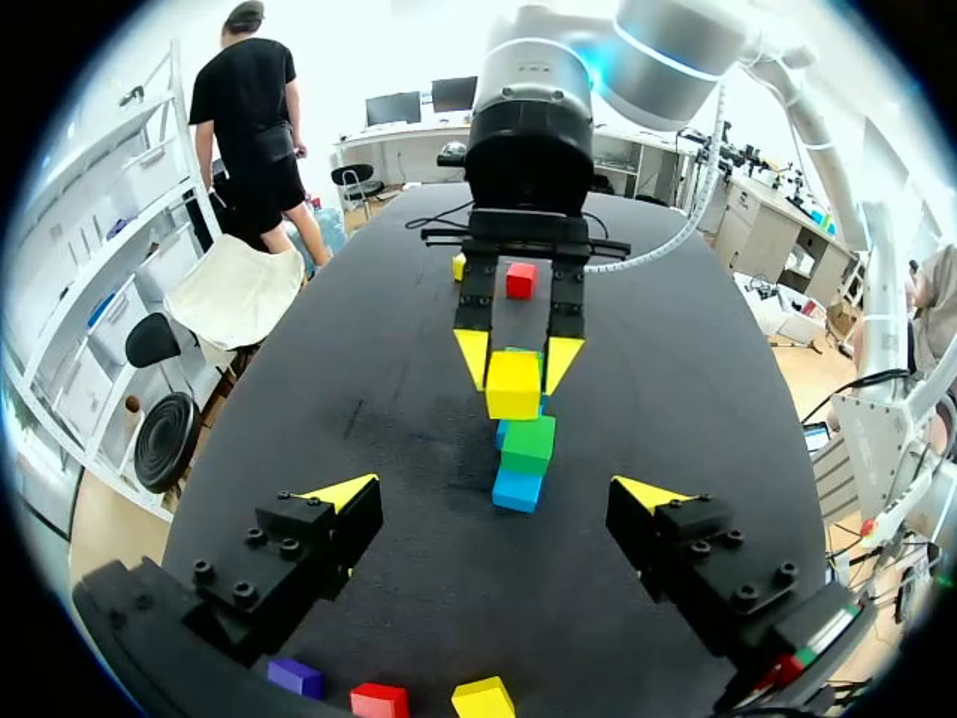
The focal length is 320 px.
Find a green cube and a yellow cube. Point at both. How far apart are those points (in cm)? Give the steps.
Green cube: pixel (530, 440), depth: about 19.1 cm
Yellow cube: pixel (513, 385), depth: about 18.2 cm
Difference in the image plane: about 3.7 cm
Depth difference = 19.1 - 18.2 = 0.9 cm
Distance = sqrt(difference in the image plane^2 + depth difference^2) = sqrt(3.7^2 + 0.9^2) = 3.8 cm
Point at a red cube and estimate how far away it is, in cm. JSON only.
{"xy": [519, 280], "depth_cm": 35.2}
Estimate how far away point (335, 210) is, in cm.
166.1
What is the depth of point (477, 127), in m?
0.128
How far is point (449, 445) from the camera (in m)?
0.252
